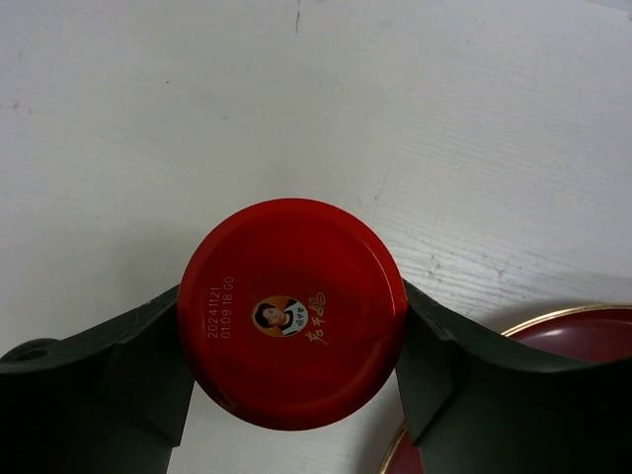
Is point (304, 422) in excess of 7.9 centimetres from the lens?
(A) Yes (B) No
A
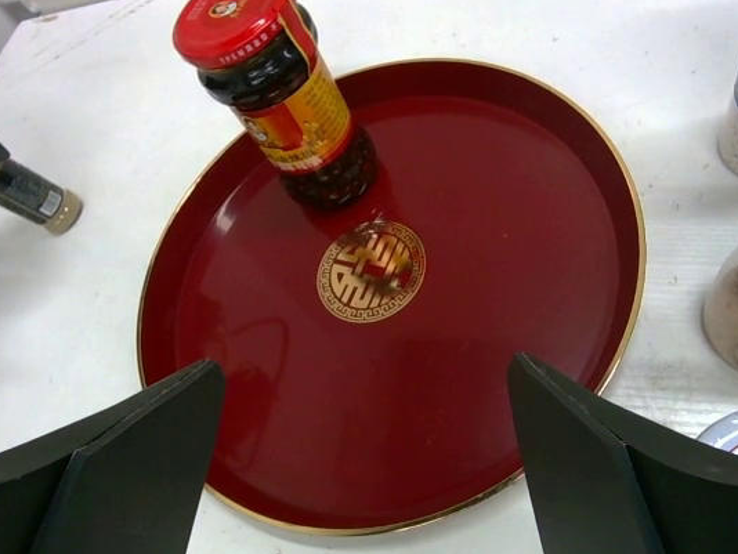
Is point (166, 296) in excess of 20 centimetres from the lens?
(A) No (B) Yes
B
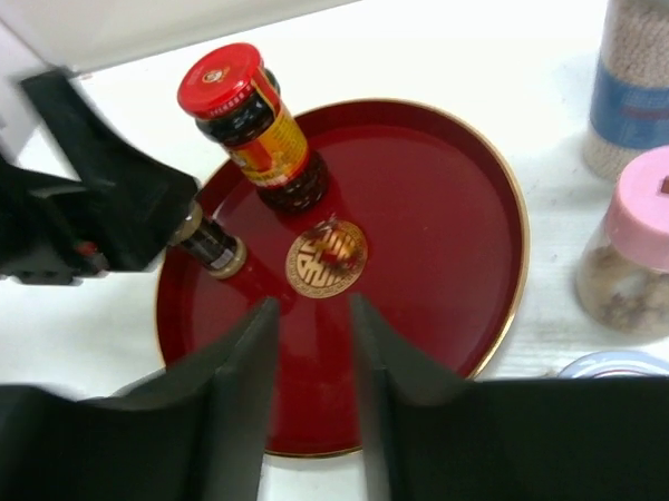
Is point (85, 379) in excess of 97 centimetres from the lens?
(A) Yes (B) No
B
